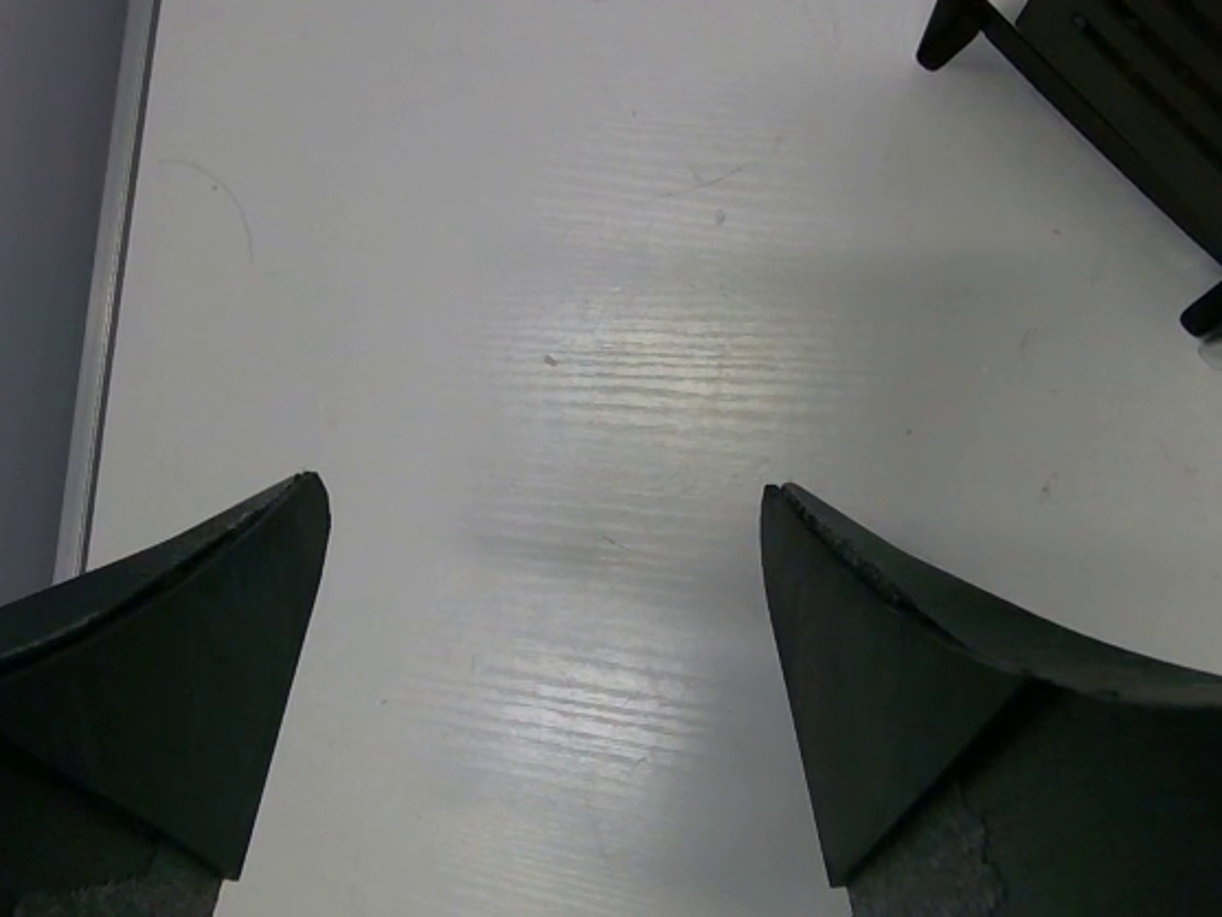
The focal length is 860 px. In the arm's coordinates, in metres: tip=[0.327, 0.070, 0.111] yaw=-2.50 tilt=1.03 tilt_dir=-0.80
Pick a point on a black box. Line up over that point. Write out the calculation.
Black box: pixel (1170, 62)
Going straight down, the gripper lands at: (630, 504)
Gap right in the image: about 0.123 m
Gap up in the image: about 0.093 m
Image right, in the arm's axes = (cos(yaw), sin(yaw)) = (cos(-2.50), sin(-2.50)) = (-0.801, -0.598)
Image up, in the arm's axes = (-sin(yaw), cos(yaw)) = (0.598, -0.801)
Move = gap right * image right + gap up * image up = 0.123 * (-0.801, -0.598) + 0.093 * (0.598, -0.801) = (-0.043, -0.148) m
New position = tip + move = (0.327, 0.070) + (-0.043, -0.148) = (0.284, -0.078) m
Length of the move = sqrt((-0.043)^2 + (-0.148)^2) = 0.154 m
Lined up already (within 0.02 m)? 0.154 >= 0.02, so no
